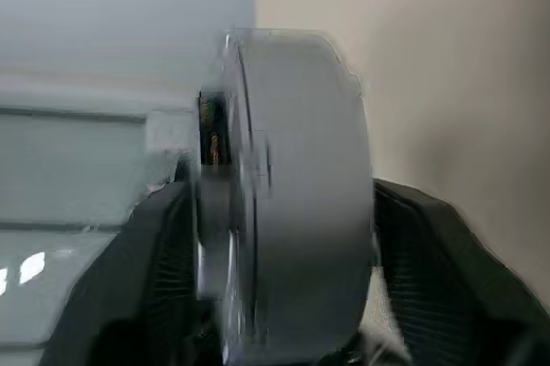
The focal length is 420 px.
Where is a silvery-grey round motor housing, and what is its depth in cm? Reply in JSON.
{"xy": [288, 182], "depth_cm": 8.0}
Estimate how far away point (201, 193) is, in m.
0.090
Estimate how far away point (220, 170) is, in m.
0.091
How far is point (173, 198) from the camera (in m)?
0.083
